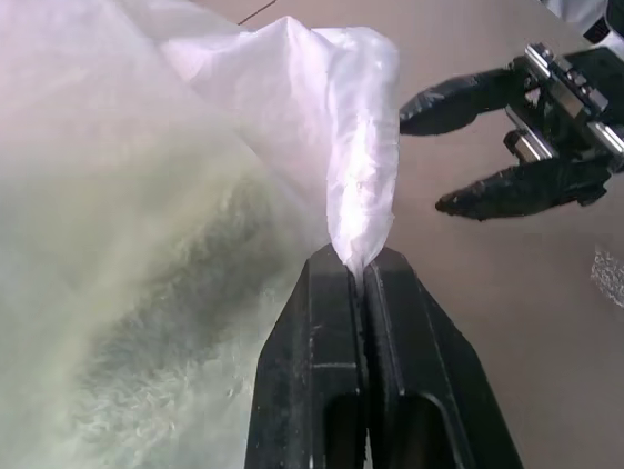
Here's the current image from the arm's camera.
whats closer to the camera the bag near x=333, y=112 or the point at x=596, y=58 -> the bag near x=333, y=112
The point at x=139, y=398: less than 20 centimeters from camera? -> yes
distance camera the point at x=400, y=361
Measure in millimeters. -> 61 millimeters
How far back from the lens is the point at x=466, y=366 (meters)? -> 0.062 meters
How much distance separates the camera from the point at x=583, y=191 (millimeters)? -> 192 millimeters
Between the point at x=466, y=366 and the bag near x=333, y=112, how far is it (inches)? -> 2.7 inches
